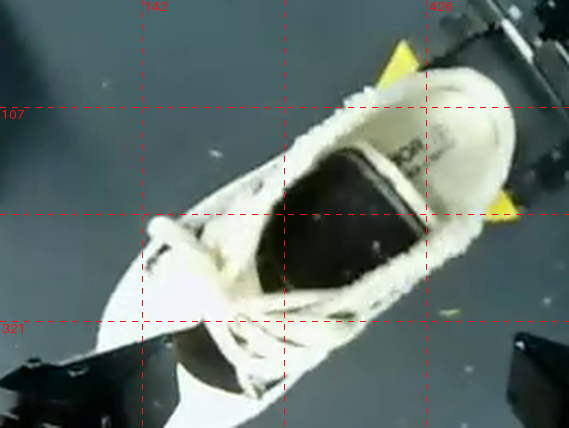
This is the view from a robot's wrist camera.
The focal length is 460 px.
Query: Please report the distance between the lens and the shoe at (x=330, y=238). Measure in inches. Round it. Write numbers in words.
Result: Eight inches.
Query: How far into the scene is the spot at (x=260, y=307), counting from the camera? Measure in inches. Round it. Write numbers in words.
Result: Seven inches.
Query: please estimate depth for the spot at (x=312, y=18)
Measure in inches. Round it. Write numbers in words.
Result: Twelve inches.
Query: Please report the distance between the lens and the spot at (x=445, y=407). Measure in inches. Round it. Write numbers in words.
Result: Ten inches.
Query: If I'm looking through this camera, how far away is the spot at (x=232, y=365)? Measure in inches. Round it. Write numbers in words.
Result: Seven inches.
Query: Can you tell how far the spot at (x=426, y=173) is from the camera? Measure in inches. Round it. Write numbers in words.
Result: Ten inches.
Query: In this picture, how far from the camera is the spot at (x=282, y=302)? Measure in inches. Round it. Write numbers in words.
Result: Seven inches.
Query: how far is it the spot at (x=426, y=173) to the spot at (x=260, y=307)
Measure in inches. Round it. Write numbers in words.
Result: Five inches.
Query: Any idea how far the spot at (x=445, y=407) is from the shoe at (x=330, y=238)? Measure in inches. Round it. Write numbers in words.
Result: Five inches.
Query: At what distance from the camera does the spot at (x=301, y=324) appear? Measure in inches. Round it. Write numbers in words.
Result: Seven inches.
